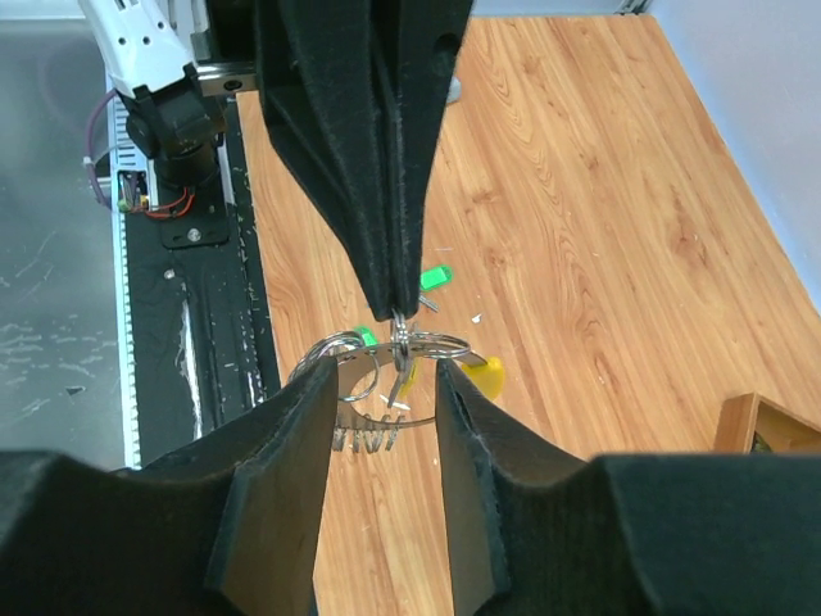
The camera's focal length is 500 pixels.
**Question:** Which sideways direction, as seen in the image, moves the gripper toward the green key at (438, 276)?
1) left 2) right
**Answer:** 2)

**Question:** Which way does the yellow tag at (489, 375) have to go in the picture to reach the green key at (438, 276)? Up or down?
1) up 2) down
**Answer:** 1)

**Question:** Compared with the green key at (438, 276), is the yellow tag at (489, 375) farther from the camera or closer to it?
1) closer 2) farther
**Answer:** 1)

